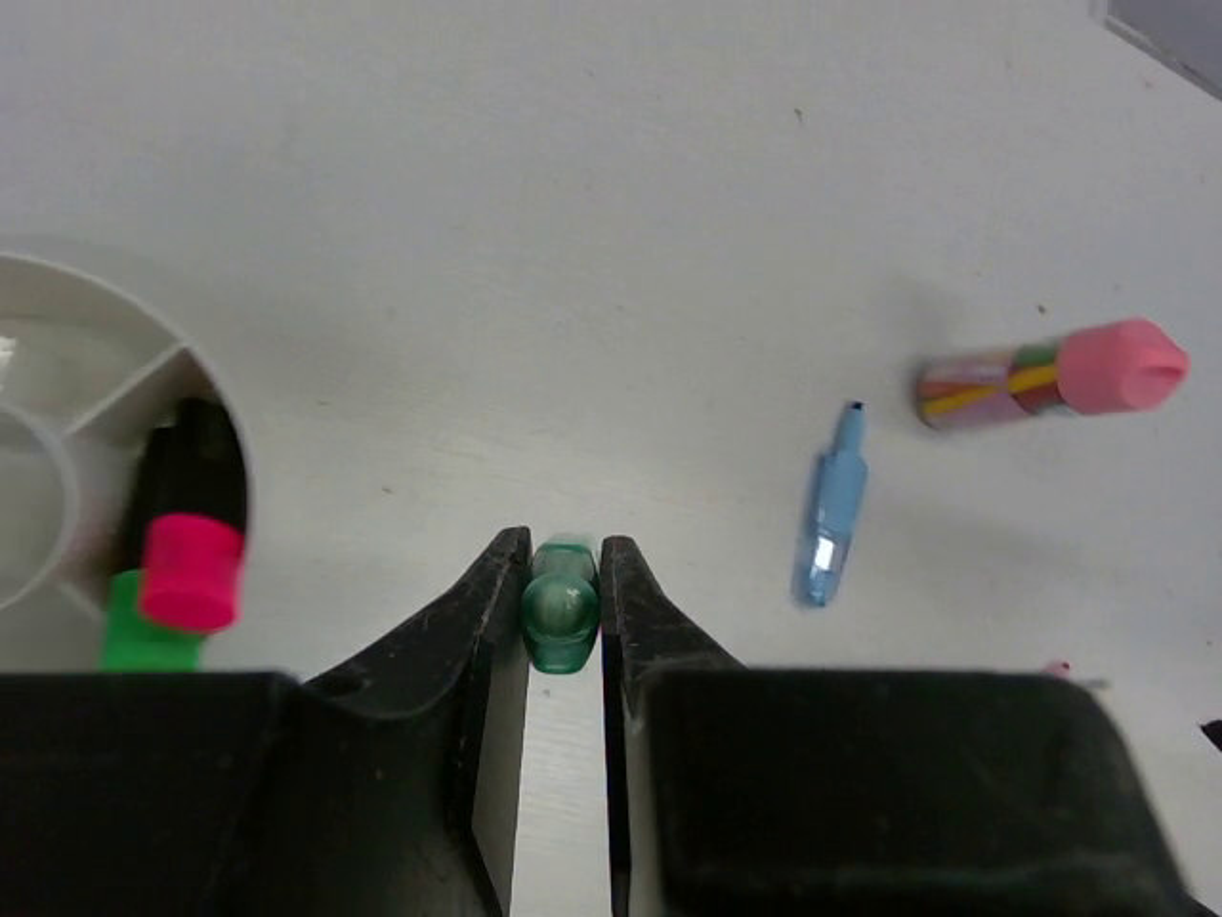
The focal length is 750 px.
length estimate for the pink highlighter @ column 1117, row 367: 13 centimeters
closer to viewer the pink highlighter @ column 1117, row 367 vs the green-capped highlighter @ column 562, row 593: the green-capped highlighter
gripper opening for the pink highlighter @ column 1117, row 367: 4 centimeters
